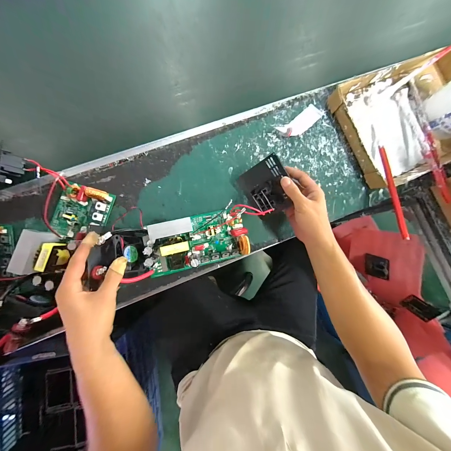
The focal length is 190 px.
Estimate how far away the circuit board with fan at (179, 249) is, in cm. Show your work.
Edge pixels: (88, 263), (247, 230)
Real size ≈ 29.0 cm
Size in the image = √((247 - 88)² + (263 - 230)²) = 162 px
Depth = focal length · real size / size in the image = 190 · 29.0 / 162 = 34.0 cm
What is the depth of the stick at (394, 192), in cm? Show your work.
Edge pixels: (380, 146), (406, 239)
Real size ≈ 18.9 cm
Size in the image = √((406 - 380)² + (239 - 146)²) = 97 px
Depth = focal length · real size / size in the image = 190 · 18.9 / 97 = 37.0 cm
